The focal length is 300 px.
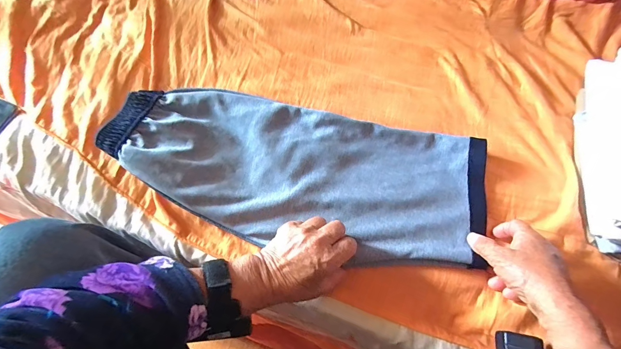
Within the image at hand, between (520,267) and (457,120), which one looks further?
(457,120)

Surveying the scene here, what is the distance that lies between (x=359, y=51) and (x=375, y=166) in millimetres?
218

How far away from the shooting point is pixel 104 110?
0.457 m

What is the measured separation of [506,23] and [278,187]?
20.63 inches

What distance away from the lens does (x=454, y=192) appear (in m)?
0.412

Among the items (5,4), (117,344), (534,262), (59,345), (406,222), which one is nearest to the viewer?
(59,345)

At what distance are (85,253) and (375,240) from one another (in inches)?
12.78

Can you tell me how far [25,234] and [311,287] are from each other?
278 mm

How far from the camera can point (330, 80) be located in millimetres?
486

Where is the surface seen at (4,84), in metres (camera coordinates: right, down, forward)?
(-0.472, -0.139, 0.471)

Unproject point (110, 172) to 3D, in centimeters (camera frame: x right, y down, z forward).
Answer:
(-27.8, -0.2, 41.9)

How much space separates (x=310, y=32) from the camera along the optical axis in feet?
1.739

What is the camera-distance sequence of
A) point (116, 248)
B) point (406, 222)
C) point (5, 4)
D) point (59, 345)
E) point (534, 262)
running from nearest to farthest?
1. point (59, 345)
2. point (534, 262)
3. point (116, 248)
4. point (406, 222)
5. point (5, 4)

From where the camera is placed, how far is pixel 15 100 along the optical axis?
463 mm

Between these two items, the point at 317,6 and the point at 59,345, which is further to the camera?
the point at 317,6

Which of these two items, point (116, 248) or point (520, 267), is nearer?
point (520, 267)

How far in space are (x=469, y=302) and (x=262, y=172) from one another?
12.48 inches

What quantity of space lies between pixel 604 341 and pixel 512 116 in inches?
12.86

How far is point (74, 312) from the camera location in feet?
0.732

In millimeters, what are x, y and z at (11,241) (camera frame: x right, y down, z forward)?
(-269, 61, 272)

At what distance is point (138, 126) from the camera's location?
1.343ft

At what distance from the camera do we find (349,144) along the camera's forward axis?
43.2 centimetres

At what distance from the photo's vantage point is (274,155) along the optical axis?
1.368 feet
